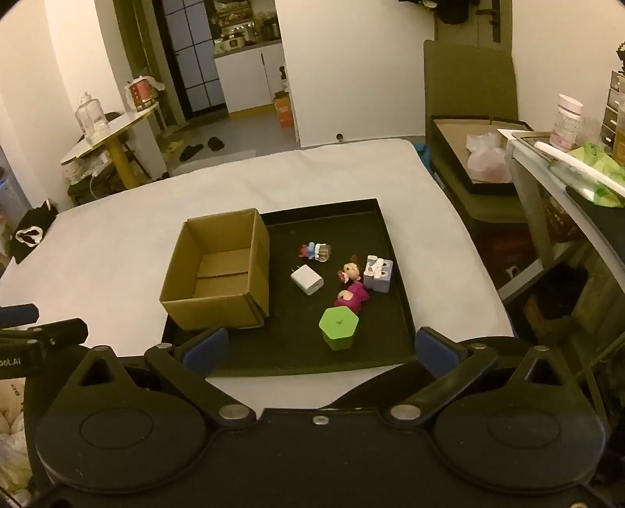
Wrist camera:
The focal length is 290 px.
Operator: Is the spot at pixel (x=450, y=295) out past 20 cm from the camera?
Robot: yes
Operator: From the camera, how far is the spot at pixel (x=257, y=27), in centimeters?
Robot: 226.8 cm
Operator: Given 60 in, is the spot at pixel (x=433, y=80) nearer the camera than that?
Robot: yes
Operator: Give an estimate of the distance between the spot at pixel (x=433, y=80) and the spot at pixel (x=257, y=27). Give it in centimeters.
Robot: 255.4 cm
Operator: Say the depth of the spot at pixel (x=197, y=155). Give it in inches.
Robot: 85.2 in
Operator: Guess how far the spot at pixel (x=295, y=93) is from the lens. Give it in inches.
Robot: 61.5 in
